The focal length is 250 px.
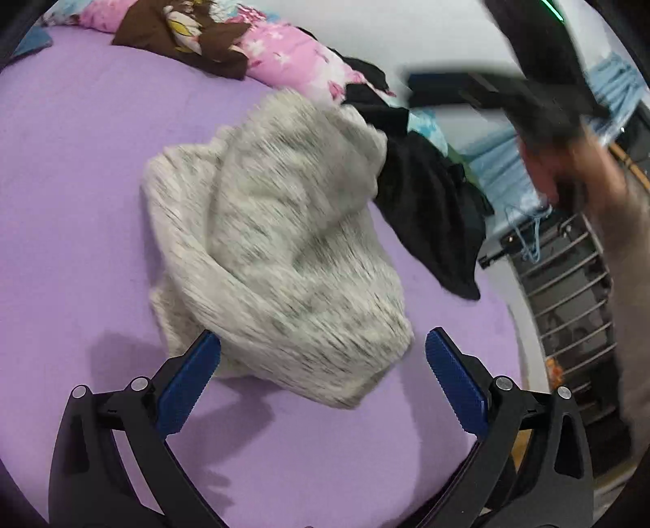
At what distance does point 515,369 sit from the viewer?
689 millimetres

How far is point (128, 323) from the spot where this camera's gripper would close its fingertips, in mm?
171

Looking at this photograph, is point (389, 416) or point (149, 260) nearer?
point (149, 260)

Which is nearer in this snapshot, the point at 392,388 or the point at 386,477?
the point at 386,477

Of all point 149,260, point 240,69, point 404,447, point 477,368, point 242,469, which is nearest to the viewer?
point 477,368

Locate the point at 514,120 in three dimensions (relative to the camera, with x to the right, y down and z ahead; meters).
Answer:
(0.169, -0.126, 0.142)

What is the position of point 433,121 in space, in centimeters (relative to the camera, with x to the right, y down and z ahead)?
(50.6, -64.8, 91.9)

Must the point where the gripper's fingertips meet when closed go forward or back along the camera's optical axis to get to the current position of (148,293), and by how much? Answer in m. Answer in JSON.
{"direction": "forward", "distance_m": 0.062}

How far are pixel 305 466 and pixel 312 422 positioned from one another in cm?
5.3

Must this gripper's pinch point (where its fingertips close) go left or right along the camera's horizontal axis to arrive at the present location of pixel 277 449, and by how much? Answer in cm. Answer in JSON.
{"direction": "left", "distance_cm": 4.3}

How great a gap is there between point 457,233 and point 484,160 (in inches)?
43.05

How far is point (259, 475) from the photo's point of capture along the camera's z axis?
169 millimetres

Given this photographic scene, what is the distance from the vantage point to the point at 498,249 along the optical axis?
48.09 inches

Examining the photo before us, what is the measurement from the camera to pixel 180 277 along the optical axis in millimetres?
131

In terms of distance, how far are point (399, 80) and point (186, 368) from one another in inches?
54.81

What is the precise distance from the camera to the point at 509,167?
110.1 cm

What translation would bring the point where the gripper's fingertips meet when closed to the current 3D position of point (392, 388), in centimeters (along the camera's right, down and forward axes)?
(10.6, 15.0, 20.3)

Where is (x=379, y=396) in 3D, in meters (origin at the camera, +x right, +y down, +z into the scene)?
(0.081, 0.183, 0.312)

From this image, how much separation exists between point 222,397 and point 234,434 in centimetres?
3.7

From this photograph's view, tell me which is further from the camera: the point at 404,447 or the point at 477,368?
the point at 404,447

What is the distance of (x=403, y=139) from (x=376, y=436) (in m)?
0.675

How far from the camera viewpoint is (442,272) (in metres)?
0.613

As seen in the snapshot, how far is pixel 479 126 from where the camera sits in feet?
3.858

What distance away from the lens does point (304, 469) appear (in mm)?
196

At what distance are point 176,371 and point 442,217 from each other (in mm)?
657

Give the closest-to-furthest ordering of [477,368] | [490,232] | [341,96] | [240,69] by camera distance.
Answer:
[477,368], [240,69], [341,96], [490,232]

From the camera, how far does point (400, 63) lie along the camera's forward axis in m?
0.885
